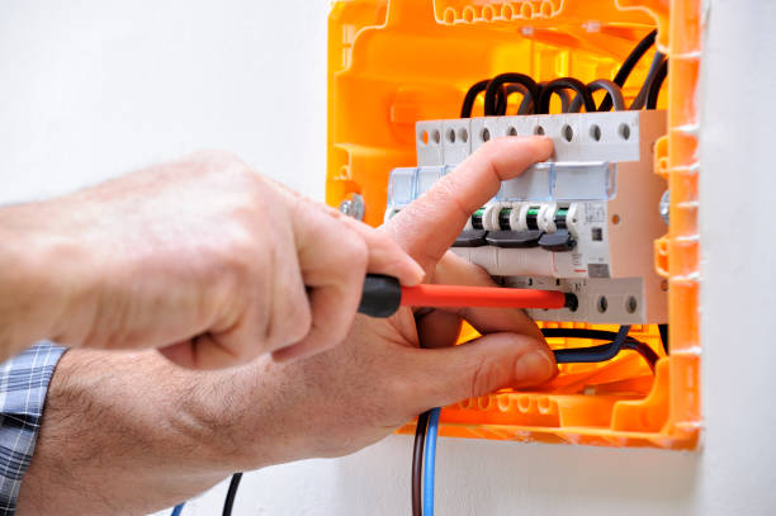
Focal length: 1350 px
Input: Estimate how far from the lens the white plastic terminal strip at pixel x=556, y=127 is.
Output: approx. 733 mm
